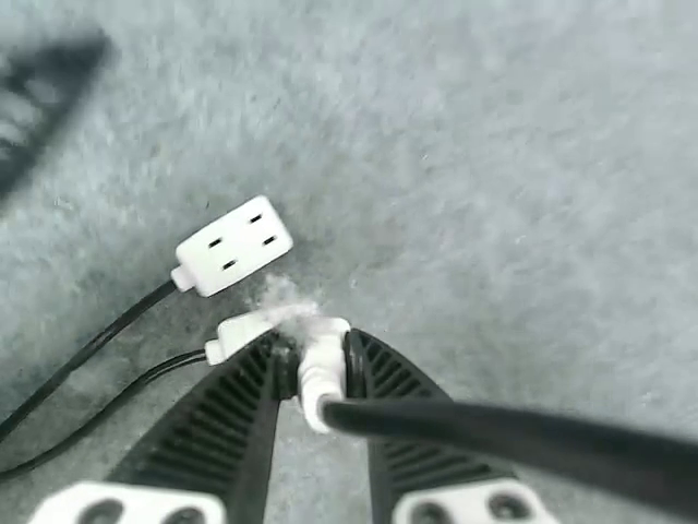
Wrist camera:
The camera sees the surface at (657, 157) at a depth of 27.6 centimeters.
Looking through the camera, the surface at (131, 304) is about 24.3 centimeters away.
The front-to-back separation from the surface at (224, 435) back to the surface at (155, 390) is 15.3 centimeters.
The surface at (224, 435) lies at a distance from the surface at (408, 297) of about 17.9 centimeters.
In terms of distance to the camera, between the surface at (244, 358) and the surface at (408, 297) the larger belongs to the surface at (408, 297).
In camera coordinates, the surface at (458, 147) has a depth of 26.0 centimeters.
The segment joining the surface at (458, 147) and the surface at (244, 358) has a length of 18.3 centimeters.
